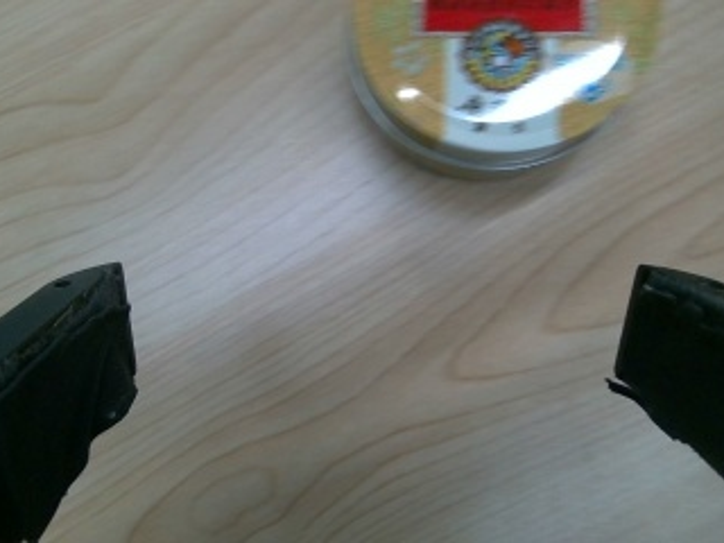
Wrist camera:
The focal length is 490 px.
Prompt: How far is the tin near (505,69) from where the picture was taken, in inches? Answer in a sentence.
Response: The tin near (505,69) is at a depth of 4.4 in.

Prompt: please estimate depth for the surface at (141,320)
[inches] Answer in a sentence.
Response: The surface at (141,320) has a depth from the camera of 5.1 in.

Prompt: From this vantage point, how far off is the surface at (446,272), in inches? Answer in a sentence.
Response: The range from the camera to the surface at (446,272) is 5.1 in.

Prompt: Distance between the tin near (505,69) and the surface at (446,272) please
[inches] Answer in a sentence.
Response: The straight-line distance between the tin near (505,69) and the surface at (446,272) is 2.0 in.

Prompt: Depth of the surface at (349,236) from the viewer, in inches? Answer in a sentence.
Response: The distance from the camera to the surface at (349,236) is 5.1 in.

